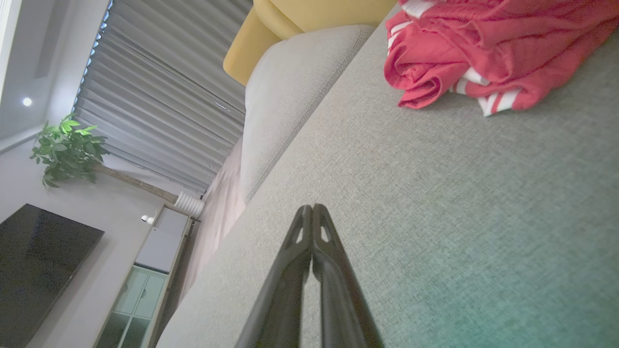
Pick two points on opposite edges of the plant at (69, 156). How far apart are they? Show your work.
Actual size ≈ 69.5 cm
Edge pixels: (64, 118), (72, 178)
Size in the image = sqrt((72 - 64)^2 + (178 - 118)^2) = 61 px
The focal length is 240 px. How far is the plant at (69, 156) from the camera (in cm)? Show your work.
Distance from the camera = focal length * actual size / size in the image = 240 * 69.5 / 61 = 273.4 cm
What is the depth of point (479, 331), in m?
0.10
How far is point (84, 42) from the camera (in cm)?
272.0
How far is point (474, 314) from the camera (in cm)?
10.3
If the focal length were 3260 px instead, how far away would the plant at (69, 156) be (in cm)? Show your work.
Distance from the camera = focal length * actual size / size in the image = 3260 * 69.5 / 61 = 3714.3 cm
